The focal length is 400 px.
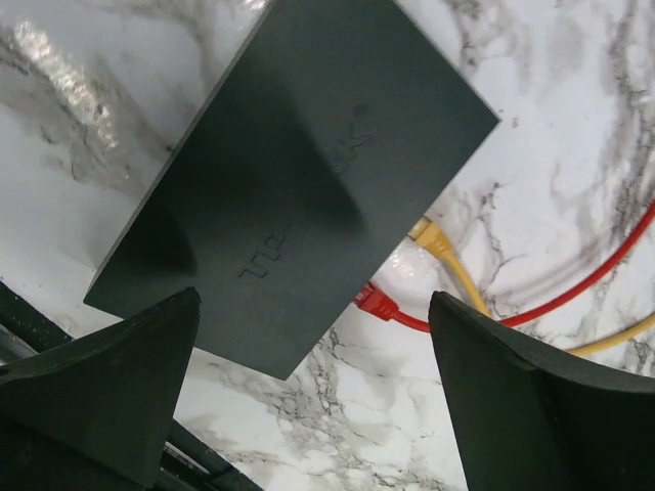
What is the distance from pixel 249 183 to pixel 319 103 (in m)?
0.039

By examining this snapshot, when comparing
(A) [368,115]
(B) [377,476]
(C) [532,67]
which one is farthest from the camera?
(B) [377,476]

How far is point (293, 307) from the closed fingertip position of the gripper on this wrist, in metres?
0.036

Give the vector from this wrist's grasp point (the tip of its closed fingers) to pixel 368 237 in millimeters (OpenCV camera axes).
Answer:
(23, -24, 28)

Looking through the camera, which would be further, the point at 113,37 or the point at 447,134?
the point at 447,134

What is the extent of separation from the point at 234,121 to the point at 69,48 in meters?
0.063

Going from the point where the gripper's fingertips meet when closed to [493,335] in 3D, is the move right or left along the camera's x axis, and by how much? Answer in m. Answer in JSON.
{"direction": "right", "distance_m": 0.046}

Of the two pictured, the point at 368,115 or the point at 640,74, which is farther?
the point at 640,74

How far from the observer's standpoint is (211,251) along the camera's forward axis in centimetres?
16.0

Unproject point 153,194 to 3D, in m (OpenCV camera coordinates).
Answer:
(-0.064, -0.020, 0.144)

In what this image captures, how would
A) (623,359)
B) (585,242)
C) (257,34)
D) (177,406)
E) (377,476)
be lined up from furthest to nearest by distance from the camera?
(623,359) > (377,476) > (585,242) > (177,406) > (257,34)

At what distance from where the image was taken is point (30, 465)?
6.7 cm

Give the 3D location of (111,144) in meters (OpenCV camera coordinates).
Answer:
(-0.086, -0.041, 0.156)

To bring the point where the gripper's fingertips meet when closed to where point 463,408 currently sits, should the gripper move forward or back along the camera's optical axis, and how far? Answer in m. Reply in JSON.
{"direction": "back", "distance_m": 0.038}

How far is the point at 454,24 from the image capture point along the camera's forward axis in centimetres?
17.1

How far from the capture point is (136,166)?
162 mm

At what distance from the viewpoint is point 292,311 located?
183mm

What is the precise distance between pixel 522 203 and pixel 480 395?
0.159m

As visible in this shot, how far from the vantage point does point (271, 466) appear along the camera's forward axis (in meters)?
0.267

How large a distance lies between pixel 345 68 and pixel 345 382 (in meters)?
0.182

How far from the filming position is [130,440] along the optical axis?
9.8cm

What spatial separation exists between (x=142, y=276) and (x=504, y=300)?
8.31 inches

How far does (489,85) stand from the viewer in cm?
18.8

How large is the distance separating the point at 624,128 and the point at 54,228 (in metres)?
0.291

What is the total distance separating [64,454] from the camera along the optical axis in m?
0.074

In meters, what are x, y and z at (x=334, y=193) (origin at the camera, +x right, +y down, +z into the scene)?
(0.002, -0.023, 0.163)

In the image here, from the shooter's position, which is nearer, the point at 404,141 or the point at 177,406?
the point at 404,141
